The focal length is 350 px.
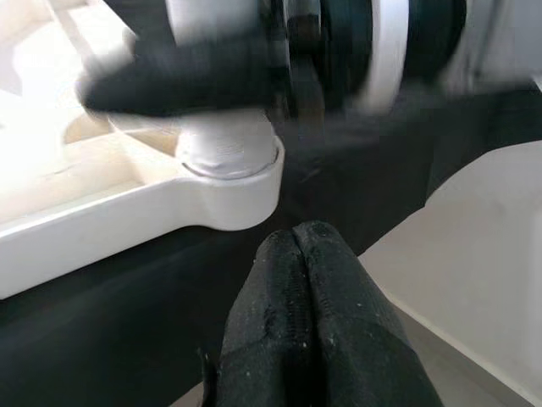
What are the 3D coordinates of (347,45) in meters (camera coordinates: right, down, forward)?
(0.023, -0.048, 0.105)

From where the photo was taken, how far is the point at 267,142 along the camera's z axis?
0.546ft

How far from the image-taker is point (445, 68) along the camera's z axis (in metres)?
0.117

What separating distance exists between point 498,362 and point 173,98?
3.192 ft

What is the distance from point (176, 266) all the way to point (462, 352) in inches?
35.26

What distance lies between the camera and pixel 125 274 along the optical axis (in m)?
0.189

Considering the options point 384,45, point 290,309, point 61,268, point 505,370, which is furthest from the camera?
point 505,370

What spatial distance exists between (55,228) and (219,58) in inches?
4.38

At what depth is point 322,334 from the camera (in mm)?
60

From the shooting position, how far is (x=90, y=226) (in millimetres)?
165

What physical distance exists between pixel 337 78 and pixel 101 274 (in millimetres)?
158

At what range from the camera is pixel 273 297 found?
0.208 feet

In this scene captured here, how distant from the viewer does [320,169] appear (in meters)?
0.274

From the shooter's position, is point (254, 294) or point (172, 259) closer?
point (254, 294)

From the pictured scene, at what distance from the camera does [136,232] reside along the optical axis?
7.24 inches

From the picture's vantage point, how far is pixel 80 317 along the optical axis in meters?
0.179

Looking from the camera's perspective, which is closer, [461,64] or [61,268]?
[461,64]

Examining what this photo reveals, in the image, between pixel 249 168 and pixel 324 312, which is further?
pixel 249 168

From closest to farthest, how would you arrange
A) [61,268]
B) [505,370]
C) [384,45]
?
1. [384,45]
2. [61,268]
3. [505,370]

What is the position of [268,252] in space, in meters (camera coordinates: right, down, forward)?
(-0.001, 0.011, 0.080)

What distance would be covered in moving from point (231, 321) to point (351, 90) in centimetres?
8.4

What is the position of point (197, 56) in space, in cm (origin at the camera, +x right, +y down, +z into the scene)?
(-2.3, -4.4, 10.4)

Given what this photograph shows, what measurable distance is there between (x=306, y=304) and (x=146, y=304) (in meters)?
0.156
